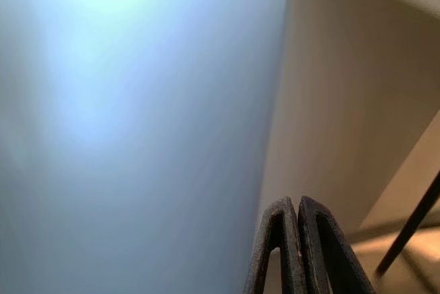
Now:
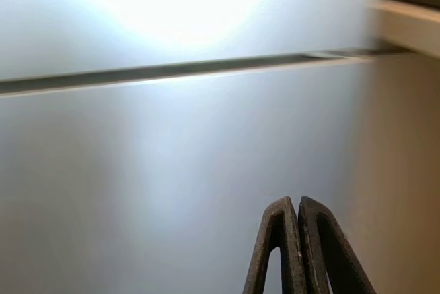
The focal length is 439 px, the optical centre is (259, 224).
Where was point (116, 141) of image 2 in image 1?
[24, 43]
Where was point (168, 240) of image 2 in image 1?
[86, 152]
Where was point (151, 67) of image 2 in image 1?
out of view
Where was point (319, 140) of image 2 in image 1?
[241, 57]
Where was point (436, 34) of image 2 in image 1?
out of view
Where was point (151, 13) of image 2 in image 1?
out of view
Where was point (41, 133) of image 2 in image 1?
out of view
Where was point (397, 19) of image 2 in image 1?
out of view
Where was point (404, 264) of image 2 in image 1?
[321, 187]
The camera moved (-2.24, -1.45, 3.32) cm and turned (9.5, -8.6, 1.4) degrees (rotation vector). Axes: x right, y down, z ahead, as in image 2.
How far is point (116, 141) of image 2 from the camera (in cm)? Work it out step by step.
Match in image 1: (24, 43)
Lens distortion: small
Without the rotation = (24, 43) rotated by (-9.5, 8.6, -1.4) degrees = (109, 136)
Shift in x = 109 - 116 = -7 px, too small to triangulate
Depth by eye ≈ 57.3 cm
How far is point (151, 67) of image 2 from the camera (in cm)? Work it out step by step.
Match in image 1: out of view, so can't triangulate
Depth by eye ≈ 54.6 cm
